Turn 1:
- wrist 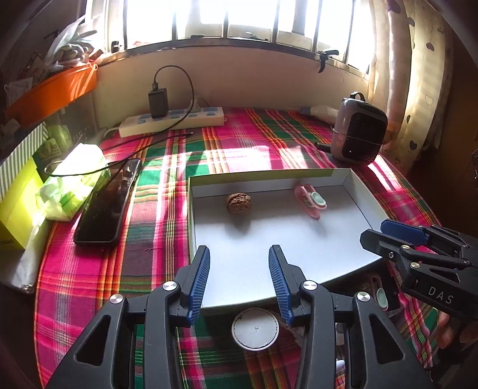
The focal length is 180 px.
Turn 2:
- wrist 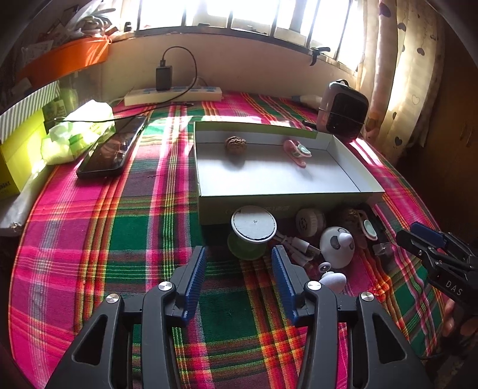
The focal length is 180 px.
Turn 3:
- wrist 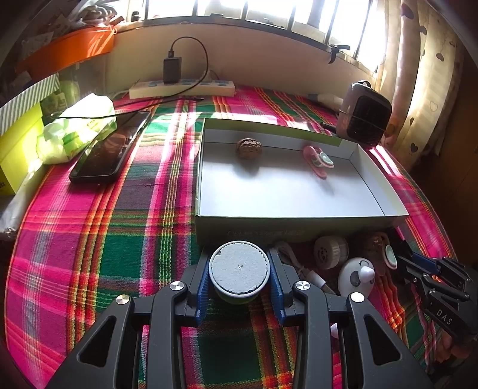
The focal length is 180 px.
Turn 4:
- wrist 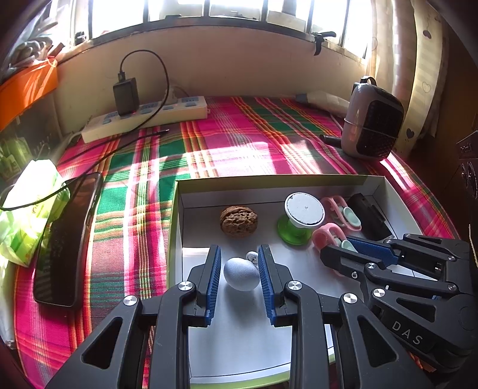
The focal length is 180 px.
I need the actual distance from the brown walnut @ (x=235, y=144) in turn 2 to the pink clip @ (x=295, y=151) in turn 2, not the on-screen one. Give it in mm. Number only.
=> 95
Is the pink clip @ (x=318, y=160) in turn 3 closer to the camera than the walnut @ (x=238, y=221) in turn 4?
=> no
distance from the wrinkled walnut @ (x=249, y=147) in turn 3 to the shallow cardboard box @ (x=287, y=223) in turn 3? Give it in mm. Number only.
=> 109
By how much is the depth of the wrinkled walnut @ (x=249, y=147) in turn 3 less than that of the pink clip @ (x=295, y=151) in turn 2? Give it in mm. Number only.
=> 61
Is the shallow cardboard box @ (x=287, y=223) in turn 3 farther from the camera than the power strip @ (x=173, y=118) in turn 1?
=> no
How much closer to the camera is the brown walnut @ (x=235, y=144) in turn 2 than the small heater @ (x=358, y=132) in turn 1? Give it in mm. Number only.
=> 48
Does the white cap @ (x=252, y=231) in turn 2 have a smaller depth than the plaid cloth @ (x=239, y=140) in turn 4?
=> yes
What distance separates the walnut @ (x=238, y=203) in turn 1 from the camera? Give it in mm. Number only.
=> 201
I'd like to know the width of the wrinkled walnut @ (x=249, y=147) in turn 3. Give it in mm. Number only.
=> 29
